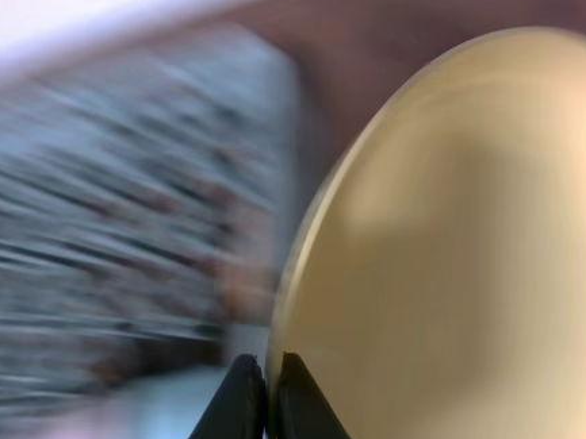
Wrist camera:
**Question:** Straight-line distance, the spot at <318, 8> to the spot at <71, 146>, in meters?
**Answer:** 0.237 m

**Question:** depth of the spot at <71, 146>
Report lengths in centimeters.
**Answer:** 36.2 cm

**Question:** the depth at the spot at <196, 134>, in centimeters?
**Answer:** 33.5 cm

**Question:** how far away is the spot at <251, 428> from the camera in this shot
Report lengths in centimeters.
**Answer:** 6.5 cm

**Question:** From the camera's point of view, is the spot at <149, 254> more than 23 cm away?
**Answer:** yes

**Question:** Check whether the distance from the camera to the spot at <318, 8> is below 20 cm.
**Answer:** no

